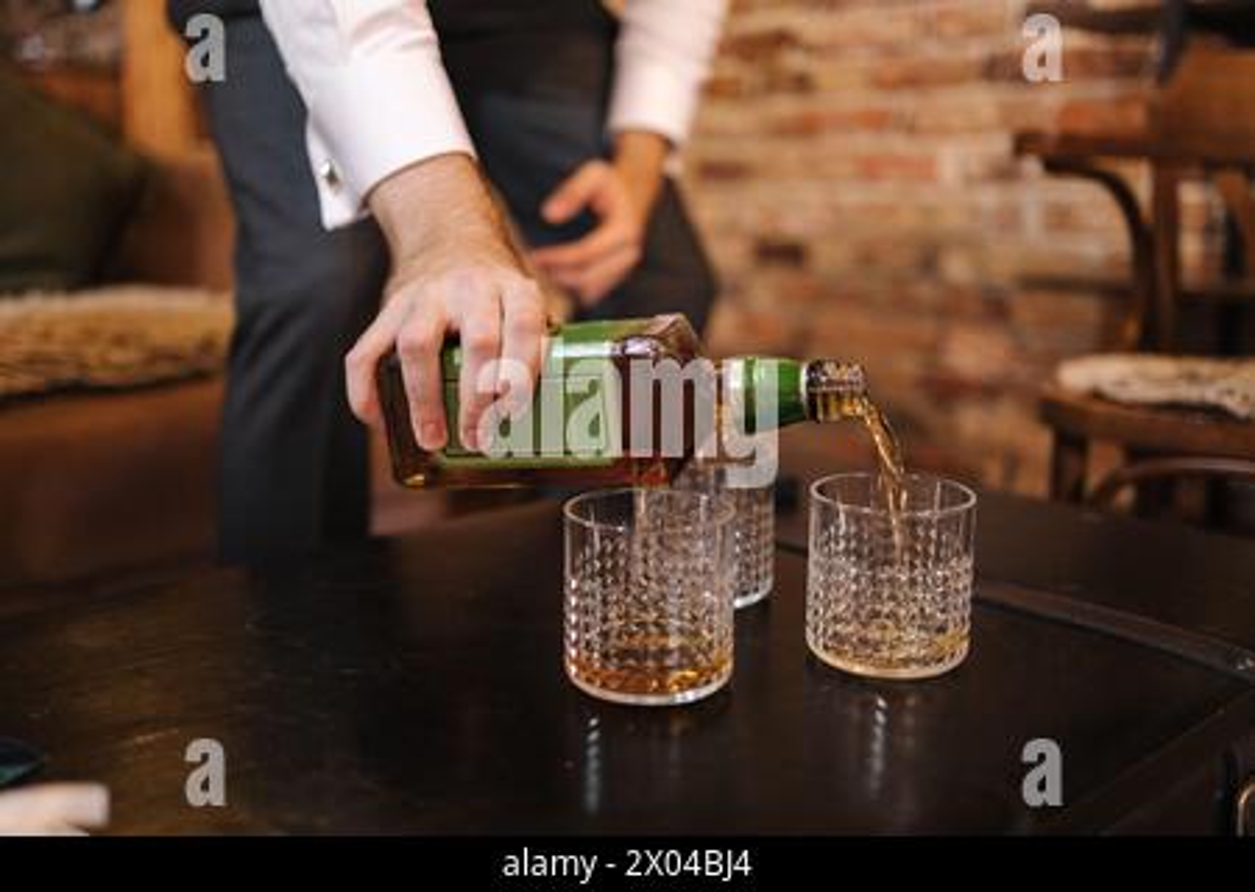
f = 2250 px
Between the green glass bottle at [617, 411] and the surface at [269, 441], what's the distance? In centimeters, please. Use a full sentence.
A string stretched from the green glass bottle at [617, 411] to the surface at [269, 441] would measure 56 cm.
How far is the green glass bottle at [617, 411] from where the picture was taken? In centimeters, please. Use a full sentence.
Measured from the camera, the green glass bottle at [617, 411] is 122 cm away.
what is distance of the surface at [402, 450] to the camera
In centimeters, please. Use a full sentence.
The z-distance from the camera to the surface at [402, 450] is 128 cm.
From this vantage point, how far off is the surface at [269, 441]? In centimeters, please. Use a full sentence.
The z-distance from the camera to the surface at [269, 441] is 171 cm.
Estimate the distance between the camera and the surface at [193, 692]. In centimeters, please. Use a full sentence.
Measured from the camera, the surface at [193, 692] is 116 cm away.
